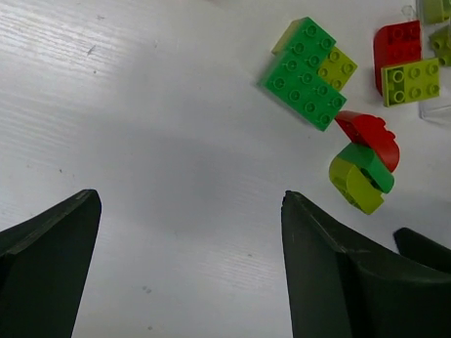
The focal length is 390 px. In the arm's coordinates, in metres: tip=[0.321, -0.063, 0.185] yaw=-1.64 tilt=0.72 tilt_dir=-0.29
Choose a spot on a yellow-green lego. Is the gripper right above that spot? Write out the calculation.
Yellow-green lego: at (413, 81)
Where the gripper would land: (150, 140)
Error right in the image ≈ 0.208 m
Error up in the image ≈ 0.051 m
Image right, in the arm's axes = (cos(yaw), sin(yaw)) = (cos(-1.64), sin(-1.64)) = (-0.069, -0.998)
Image up, in the arm's axes = (-sin(yaw), cos(yaw)) = (0.998, -0.069)
Move = error right × image right + error up × image up = 0.208 × (-0.069, -0.998) + 0.051 × (0.998, -0.069) = (0.037, -0.211) m
New position = tip + move = (0.321, -0.063) + (0.037, -0.211) = (0.358, -0.274) m
Distance to move = √(0.037² + (-0.211)²) = 0.214 m
Lined up (within 0.02 m)? 0.214 ≥ 0.02, so no
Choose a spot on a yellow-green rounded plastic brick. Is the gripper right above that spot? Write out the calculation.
Yellow-green rounded plastic brick: at (339, 66)
Where the gripper would land: (150, 140)
Error right in the image ≈ 0.152 m
Error up in the image ≈ 0.062 m
Image right, in the arm's axes = (cos(yaw), sin(yaw)) = (cos(-1.64), sin(-1.64)) = (-0.069, -0.998)
Image up, in the arm's axes = (-sin(yaw), cos(yaw)) = (0.998, -0.069)
Move = error right × image right + error up × image up = 0.152 × (-0.069, -0.998) + 0.062 × (0.998, -0.069) = (0.051, -0.156) m
New position = tip + move = (0.321, -0.063) + (0.051, -0.156) = (0.372, -0.219) m
Distance to move = √(0.051² + (-0.156)²) = 0.164 m
Lined up (within 0.02 m)? 0.164 ≥ 0.02, so no
